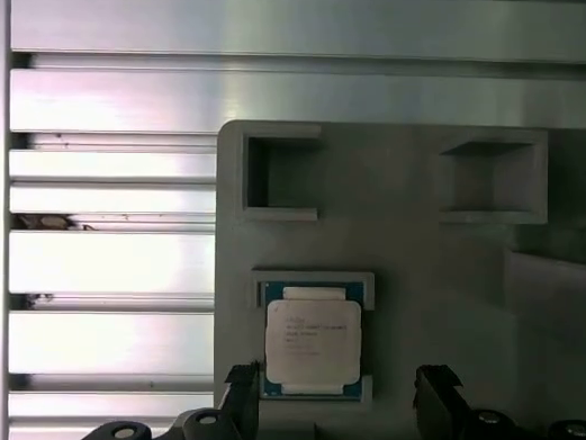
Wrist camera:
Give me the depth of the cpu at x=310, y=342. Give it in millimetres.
201
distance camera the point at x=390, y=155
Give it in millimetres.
212
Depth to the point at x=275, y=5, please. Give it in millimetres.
217
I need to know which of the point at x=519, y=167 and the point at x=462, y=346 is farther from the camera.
point at x=462, y=346
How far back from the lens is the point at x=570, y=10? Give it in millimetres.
214
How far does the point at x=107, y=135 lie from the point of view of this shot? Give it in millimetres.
223
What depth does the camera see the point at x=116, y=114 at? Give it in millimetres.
221
